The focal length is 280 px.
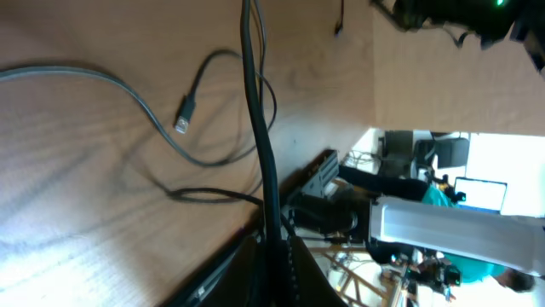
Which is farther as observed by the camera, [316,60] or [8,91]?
[316,60]

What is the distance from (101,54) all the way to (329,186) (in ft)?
1.685

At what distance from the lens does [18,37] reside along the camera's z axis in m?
0.199

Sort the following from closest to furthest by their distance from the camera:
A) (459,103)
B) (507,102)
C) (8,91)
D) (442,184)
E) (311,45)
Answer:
(8,91) < (311,45) < (507,102) < (459,103) < (442,184)

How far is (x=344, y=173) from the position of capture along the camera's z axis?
2011mm

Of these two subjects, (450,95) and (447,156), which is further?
(447,156)

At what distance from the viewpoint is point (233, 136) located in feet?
1.295

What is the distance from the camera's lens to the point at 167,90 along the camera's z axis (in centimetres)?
30.1

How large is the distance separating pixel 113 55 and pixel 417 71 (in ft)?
2.603

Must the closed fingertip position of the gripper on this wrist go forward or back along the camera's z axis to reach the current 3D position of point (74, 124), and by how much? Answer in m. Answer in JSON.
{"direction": "forward", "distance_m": 0.138}

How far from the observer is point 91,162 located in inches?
9.76

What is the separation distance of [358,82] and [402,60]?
0.159 metres

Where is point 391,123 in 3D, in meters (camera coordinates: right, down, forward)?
(0.384, -0.101, 0.906)

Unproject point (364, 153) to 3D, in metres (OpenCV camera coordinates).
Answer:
(1.085, -0.010, 3.314)

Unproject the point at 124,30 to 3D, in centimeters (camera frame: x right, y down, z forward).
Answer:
(-14.1, -11.6, 25.8)

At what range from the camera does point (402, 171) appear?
11.155ft

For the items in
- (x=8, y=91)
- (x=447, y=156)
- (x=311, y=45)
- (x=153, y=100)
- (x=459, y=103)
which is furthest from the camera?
(x=447, y=156)

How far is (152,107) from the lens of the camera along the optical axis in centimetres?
29.0

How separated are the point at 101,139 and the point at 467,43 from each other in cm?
83.4

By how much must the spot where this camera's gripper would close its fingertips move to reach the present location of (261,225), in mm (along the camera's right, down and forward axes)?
(-20, 88, 375)

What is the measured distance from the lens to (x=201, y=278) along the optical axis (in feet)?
1.189

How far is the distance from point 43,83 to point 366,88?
78.3cm

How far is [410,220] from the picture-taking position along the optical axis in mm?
382

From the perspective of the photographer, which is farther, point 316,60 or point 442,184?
point 442,184

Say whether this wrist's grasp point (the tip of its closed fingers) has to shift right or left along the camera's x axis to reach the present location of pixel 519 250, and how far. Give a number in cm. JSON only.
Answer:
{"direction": "right", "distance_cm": 28.0}

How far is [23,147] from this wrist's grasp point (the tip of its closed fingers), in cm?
22.5

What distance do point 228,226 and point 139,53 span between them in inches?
10.04
